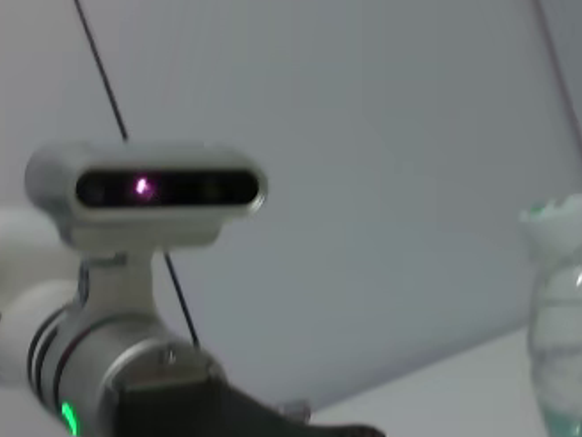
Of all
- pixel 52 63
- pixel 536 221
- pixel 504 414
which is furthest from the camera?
pixel 52 63

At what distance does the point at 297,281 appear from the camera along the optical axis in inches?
35.16

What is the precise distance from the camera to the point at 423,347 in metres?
0.921

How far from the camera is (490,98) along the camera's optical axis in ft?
2.988

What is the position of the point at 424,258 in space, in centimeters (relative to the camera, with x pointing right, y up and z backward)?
(11.4, -3.4, -91.2)

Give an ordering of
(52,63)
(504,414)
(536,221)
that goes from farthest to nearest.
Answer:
(52,63) > (504,414) > (536,221)

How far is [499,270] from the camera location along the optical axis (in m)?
0.925

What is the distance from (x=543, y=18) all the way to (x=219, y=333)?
15.05 inches

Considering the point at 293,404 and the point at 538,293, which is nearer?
the point at 538,293

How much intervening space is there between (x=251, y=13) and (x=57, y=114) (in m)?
0.171

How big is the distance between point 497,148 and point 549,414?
49.7 cm

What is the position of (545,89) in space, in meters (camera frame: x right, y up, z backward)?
(0.221, 0.112, -0.919)

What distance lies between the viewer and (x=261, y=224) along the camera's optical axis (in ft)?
2.894

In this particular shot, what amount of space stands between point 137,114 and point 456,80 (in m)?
0.268

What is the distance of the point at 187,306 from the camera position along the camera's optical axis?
0.878 m

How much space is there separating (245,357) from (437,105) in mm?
265

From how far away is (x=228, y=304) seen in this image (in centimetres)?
88.4

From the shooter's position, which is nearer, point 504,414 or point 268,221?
point 504,414

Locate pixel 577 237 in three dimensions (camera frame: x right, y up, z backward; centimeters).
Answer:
(11.5, -0.8, -42.7)

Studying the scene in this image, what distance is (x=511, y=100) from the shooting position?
914mm

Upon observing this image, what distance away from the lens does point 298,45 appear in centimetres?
87.3

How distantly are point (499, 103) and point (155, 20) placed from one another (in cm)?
29.8
